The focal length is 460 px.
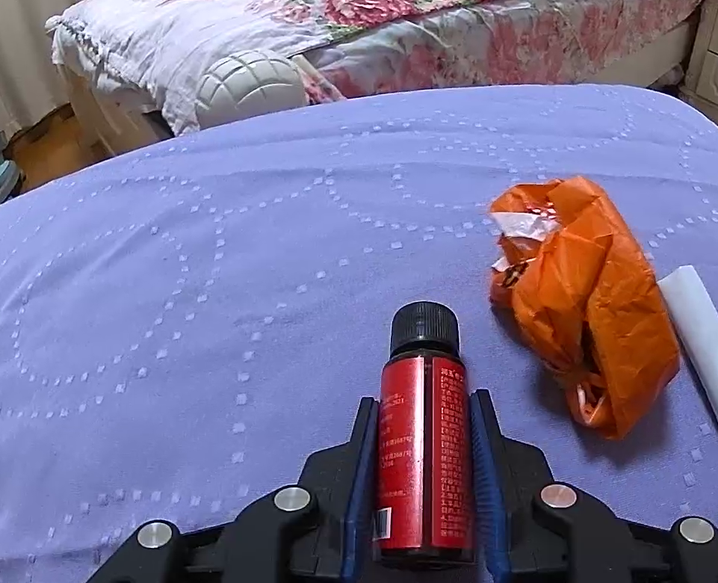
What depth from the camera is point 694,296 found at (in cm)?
12.0

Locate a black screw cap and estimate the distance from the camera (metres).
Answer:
(426, 329), 0.121 metres

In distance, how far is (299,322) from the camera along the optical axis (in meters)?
0.154

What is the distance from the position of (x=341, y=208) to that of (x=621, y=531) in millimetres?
159

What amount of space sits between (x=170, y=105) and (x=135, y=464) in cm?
34.3

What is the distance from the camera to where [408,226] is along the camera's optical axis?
178 mm

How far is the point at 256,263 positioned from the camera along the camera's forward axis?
176mm

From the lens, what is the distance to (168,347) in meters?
0.154

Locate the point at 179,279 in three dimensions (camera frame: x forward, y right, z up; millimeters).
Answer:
(177, -73, 5)

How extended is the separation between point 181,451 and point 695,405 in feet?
0.529

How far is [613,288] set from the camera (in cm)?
9.8

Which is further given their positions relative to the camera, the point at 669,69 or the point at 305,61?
the point at 669,69

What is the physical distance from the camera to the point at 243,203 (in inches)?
7.97

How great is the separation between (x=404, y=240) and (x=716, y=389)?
0.403ft

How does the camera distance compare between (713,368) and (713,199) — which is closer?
(713,368)

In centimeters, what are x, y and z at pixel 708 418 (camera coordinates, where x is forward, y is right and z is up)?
(10.8, 10.7, -4.0)

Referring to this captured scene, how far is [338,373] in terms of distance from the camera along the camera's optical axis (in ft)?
0.458

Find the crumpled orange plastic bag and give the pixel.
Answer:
[589,304]

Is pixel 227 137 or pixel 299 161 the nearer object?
pixel 299 161
